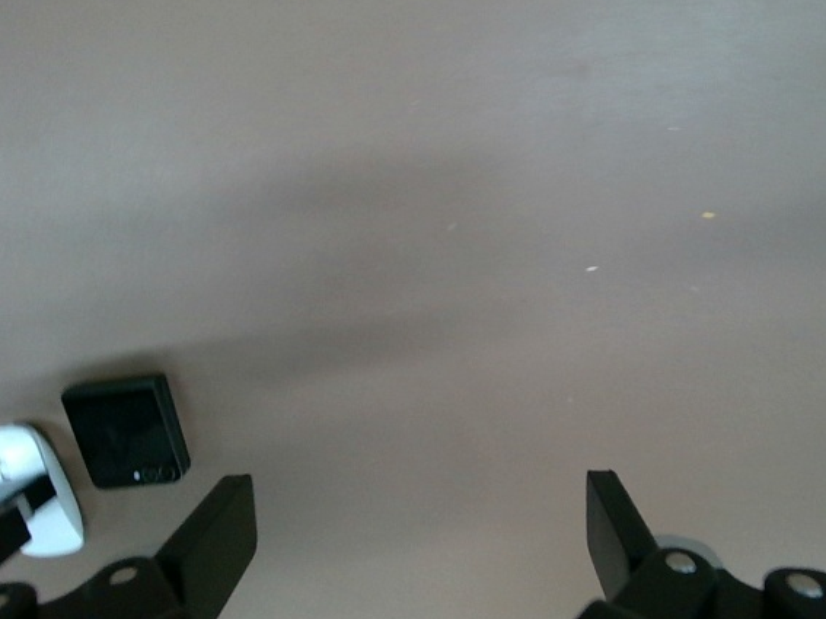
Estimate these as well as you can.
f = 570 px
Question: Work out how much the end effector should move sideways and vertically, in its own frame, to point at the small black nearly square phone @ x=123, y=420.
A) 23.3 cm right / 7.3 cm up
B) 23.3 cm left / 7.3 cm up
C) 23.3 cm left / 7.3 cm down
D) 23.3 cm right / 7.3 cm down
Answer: C

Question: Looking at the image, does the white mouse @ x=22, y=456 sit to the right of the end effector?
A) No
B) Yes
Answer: A

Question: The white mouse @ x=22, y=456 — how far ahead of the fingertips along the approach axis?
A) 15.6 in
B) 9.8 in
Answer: B

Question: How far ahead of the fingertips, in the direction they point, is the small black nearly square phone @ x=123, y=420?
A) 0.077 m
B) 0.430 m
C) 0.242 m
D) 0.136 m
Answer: C

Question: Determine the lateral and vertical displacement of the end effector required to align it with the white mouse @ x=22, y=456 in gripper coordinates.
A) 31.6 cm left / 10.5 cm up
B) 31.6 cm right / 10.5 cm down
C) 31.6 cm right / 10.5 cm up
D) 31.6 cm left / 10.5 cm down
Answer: D

